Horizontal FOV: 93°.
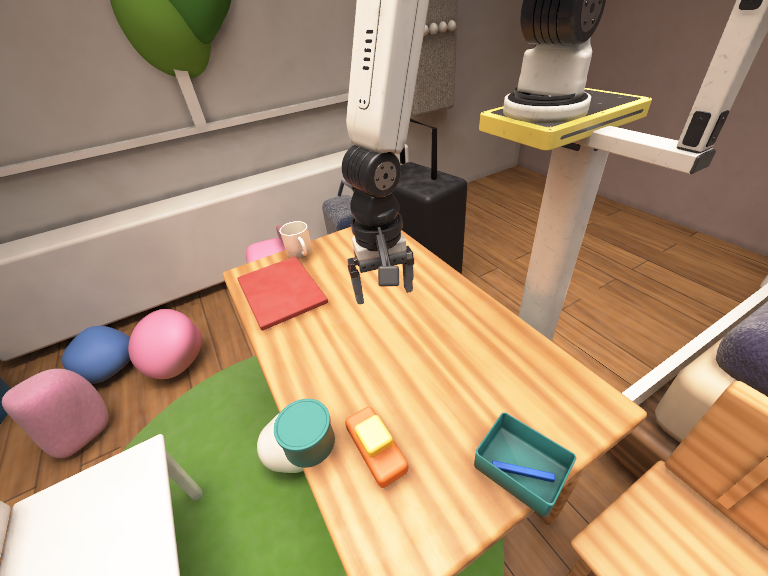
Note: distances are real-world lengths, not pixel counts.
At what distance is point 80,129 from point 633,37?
275.8cm

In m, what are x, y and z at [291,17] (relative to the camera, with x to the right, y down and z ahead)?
(-0.432, -1.264, 1.716)

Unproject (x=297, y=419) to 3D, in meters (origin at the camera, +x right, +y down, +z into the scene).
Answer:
(-0.156, 0.237, 0.661)

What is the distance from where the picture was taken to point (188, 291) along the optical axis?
1.902 m

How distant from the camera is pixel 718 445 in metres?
0.714

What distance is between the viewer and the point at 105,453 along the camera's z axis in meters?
1.316

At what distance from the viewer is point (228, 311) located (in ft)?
6.144

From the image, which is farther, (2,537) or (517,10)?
(517,10)

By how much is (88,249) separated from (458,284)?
158.7 cm

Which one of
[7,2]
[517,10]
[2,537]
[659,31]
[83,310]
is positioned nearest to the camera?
[2,537]

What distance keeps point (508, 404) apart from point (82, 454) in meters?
1.503

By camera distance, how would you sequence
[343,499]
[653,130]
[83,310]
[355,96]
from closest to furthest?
[355,96] < [343,499] < [83,310] < [653,130]

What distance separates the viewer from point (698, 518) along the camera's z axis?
2.503 feet

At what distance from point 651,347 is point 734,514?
0.857 metres

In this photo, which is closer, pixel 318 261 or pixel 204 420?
pixel 318 261

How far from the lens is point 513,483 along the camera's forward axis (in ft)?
1.880

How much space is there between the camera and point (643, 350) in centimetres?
147.2

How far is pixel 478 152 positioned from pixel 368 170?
8.453 feet

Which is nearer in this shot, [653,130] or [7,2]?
[7,2]

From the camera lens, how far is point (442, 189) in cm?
151.3

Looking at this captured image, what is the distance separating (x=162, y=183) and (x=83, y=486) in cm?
138.2

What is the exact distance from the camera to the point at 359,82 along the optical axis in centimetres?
40.0

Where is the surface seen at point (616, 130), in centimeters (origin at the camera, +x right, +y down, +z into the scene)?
(37.7, -25.6, 59.6)
